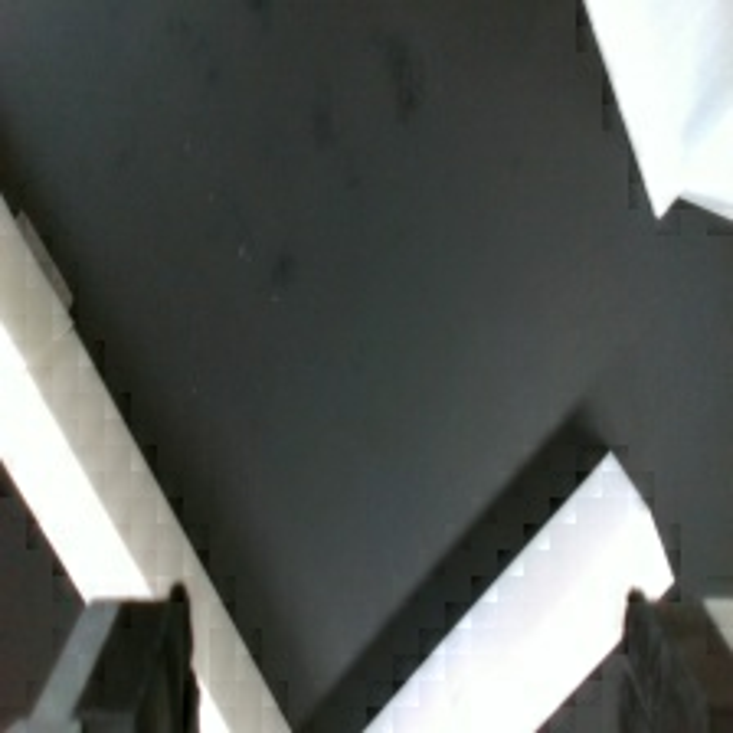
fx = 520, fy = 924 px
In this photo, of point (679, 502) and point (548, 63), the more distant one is point (679, 502).
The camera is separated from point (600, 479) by 21 centimeters.
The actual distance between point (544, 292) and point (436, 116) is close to 6 centimeters.
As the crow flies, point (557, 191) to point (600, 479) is 7 centimeters.
